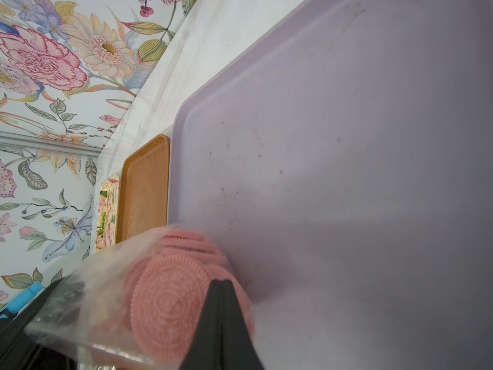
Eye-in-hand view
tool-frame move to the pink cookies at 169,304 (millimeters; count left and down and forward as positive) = +24, +0, -4
